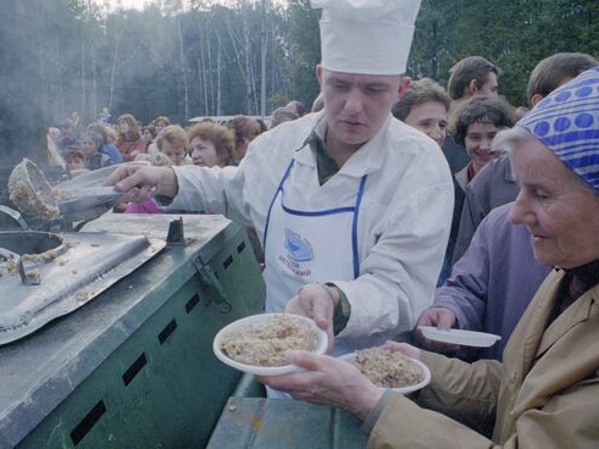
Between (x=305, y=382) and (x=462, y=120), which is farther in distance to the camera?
(x=462, y=120)

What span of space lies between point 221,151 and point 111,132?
5.23 m

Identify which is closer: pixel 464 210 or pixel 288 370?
pixel 288 370

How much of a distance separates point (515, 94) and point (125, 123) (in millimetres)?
15156

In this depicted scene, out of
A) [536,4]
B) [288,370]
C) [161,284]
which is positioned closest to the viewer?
[288,370]

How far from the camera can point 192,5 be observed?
67.8ft

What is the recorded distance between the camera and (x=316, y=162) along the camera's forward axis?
2454 mm

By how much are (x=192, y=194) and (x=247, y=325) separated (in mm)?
1128

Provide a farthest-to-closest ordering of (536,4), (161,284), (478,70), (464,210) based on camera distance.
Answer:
(536,4) > (478,70) > (464,210) > (161,284)

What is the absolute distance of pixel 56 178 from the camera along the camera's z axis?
2.84m

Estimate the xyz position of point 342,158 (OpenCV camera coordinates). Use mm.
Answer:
(202, -313, 2471)

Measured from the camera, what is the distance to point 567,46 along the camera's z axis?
19349 mm

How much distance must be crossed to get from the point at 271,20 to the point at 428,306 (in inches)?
1365

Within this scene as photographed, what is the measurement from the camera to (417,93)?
4.18 meters

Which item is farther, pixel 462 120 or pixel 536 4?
pixel 536 4

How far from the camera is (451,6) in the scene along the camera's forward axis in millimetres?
24179

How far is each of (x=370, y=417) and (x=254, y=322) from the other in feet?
2.00

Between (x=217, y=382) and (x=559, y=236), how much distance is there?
1.60 m

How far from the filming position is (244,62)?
34.7m

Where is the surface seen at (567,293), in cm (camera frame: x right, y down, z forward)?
(89, 23, 172)

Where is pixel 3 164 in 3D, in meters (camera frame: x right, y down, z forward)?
(-1.40, -0.28, 2.53)

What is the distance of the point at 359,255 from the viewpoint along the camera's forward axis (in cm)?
228

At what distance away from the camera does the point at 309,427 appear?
5.88ft
